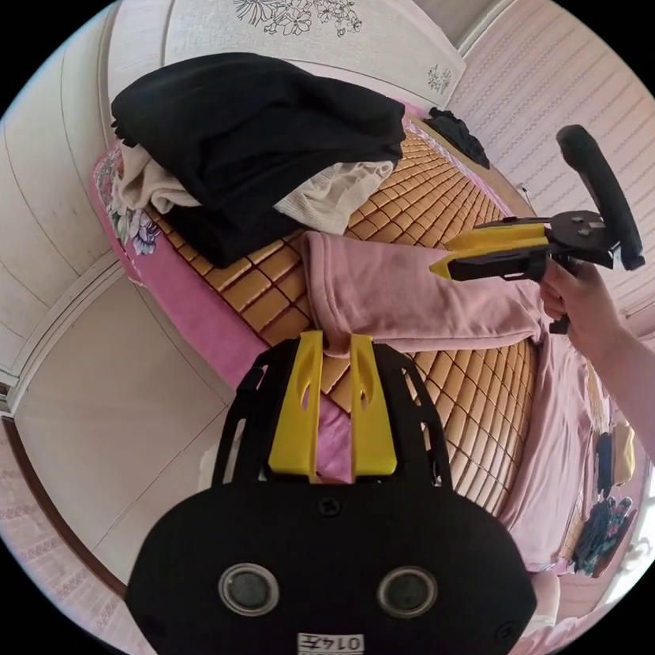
<question>Which lies at the greater depth: the mat seen at (422, 206) or the spot at (320, 144)? Reply in plain English.</question>
<answer>My answer is the mat seen at (422, 206).</answer>
<question>From the spot at (246, 181), how far is the spot at (433, 180)? Reply in plain English.</question>
<answer>Looks like 45.8 cm.</answer>
<question>farther from camera: the spot at (243, 186) or the spot at (369, 158)? Reply in plain English.</question>
<answer>It would be the spot at (369, 158).</answer>
<question>camera to the spot at (433, 180) distance pls
Reply in plain English.</question>
<answer>39.0 cm.</answer>
<question>the depth at the spot at (246, 181)? Reply in plain English.</question>
<answer>The depth is 11.4 cm.</answer>
